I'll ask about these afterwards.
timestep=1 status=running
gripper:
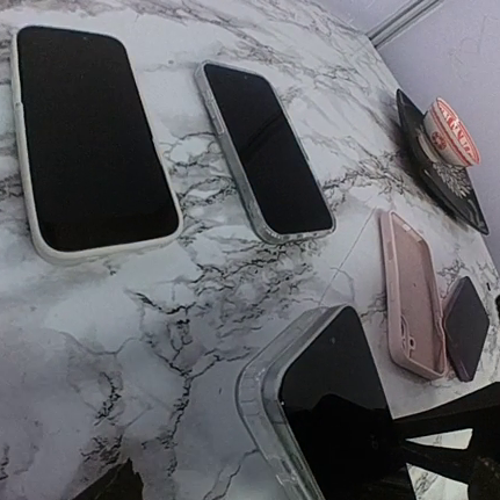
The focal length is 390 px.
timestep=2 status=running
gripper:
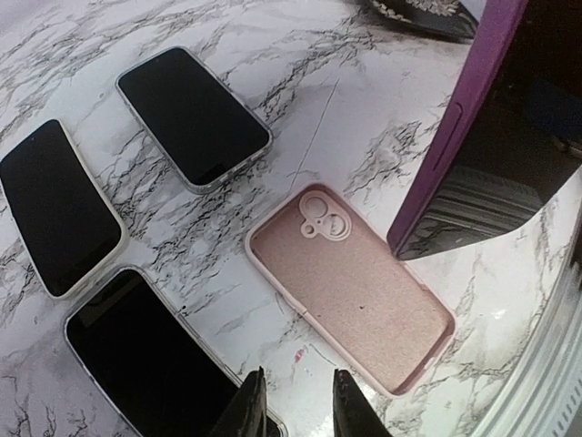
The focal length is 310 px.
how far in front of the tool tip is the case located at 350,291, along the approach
I'd say 10.1 centimetres.

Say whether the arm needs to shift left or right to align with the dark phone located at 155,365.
I'd say left.

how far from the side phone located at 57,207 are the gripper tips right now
20.5 centimetres away.

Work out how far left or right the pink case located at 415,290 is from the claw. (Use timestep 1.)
Maybe 10.3 centimetres right.

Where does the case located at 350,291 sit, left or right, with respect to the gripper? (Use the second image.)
I'm going with right.

